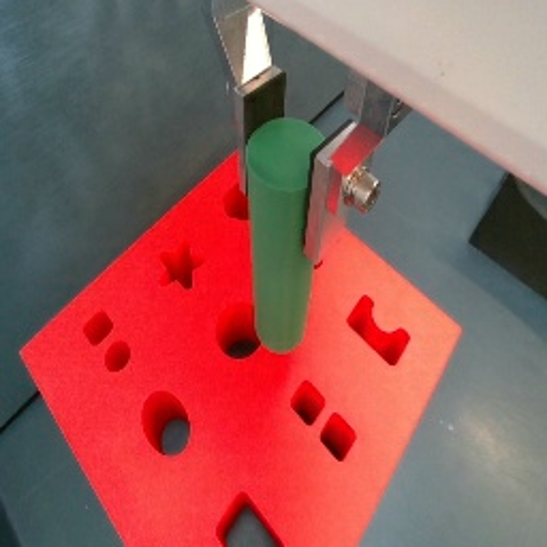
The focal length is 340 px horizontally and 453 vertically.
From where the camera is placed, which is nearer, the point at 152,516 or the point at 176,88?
the point at 152,516

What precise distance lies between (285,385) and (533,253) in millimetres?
253

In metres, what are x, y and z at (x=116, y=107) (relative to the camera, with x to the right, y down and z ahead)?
(-0.132, -0.111, 0.292)

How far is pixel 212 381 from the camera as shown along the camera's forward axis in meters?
0.229

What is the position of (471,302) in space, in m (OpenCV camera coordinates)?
(0.194, 0.019, 0.315)

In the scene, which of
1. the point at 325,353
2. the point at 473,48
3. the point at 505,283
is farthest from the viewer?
the point at 505,283

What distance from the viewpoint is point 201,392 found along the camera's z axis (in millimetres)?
226

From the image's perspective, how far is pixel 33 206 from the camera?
262 mm

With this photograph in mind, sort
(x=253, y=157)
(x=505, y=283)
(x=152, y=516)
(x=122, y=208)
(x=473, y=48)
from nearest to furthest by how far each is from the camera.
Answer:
1. (x=473, y=48)
2. (x=253, y=157)
3. (x=152, y=516)
4. (x=122, y=208)
5. (x=505, y=283)

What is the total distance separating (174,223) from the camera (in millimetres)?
288

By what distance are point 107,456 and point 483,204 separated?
404mm

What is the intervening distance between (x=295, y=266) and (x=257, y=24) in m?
0.072

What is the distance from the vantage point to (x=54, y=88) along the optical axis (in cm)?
26.6

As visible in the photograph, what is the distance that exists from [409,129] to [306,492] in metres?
0.361

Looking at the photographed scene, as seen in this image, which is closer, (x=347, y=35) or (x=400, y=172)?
(x=347, y=35)

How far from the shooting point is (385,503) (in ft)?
0.795

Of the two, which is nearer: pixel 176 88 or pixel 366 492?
pixel 366 492

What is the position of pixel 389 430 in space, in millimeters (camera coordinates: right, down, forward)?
(80, 75, 215)

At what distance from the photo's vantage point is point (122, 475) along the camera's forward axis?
8.00 inches

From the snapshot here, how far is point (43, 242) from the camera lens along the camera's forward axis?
0.877ft

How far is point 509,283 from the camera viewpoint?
12.77 inches

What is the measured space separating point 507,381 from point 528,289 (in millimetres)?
85

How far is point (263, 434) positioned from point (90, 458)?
4.28 inches
